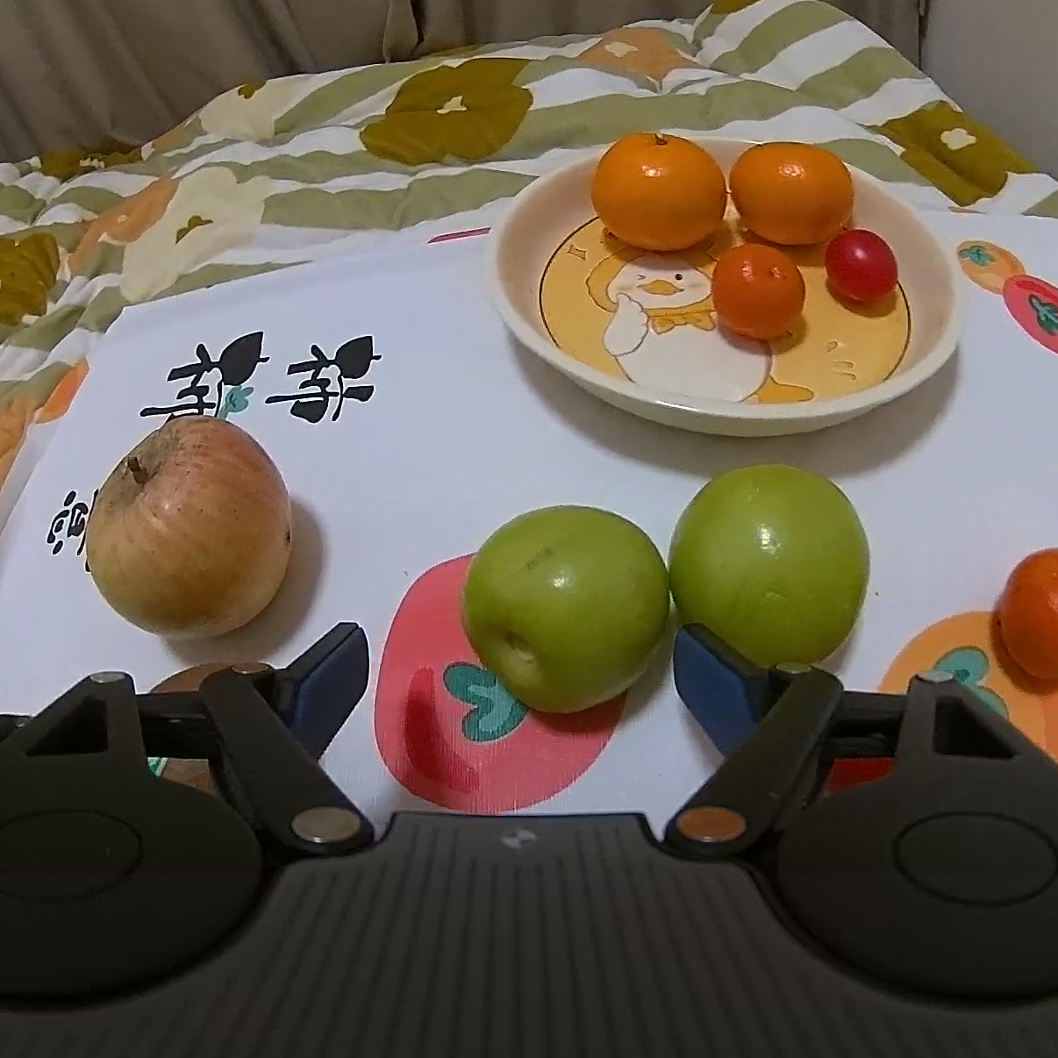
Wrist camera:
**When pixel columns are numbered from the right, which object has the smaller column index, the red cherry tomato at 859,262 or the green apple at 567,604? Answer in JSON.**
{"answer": "the red cherry tomato"}

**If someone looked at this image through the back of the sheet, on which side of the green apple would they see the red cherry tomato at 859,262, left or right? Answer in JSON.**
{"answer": "left"}

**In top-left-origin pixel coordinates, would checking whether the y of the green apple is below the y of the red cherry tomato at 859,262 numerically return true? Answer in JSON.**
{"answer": "no"}

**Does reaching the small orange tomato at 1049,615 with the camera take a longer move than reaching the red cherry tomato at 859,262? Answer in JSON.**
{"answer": "no"}

